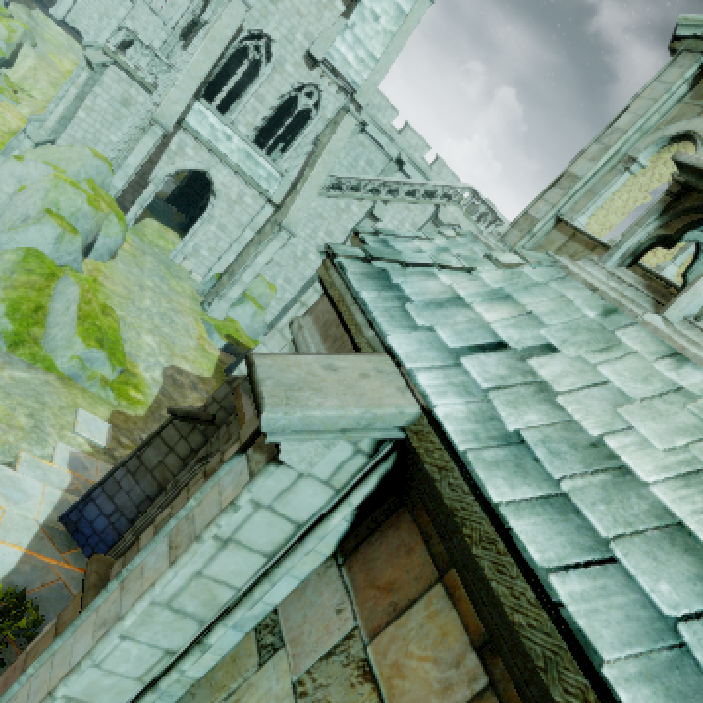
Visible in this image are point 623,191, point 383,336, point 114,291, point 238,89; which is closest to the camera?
point 383,336

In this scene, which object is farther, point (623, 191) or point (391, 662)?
point (623, 191)

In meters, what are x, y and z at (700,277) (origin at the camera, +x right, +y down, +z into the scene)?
(2.41, -0.50, 4.35)

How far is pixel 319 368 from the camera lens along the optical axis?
4107mm

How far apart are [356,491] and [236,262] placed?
94.0 ft

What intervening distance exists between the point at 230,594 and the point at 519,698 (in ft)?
7.27

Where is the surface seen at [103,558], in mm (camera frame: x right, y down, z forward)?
(-2732, 2294, 6841)

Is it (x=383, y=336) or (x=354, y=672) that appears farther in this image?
(x=383, y=336)

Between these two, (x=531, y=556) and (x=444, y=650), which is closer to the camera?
(x=531, y=556)

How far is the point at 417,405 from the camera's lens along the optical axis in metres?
3.86

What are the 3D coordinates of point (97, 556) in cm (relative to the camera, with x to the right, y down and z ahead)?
(-278, 226, 681)

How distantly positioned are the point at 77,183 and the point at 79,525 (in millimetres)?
15076

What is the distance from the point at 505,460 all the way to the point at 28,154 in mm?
28252

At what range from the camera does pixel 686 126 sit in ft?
29.0

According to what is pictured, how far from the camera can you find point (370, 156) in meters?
37.4

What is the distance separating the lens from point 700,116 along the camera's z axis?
8762mm

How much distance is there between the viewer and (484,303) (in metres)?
4.96

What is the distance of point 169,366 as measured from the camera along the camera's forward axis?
23284 millimetres

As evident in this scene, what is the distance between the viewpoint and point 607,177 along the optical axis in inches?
371

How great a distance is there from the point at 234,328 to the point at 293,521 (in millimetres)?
26787

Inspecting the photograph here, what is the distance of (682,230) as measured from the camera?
4.91 meters

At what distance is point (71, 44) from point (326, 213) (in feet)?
121

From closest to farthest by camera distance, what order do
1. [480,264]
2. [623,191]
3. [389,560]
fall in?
1. [389,560]
2. [480,264]
3. [623,191]
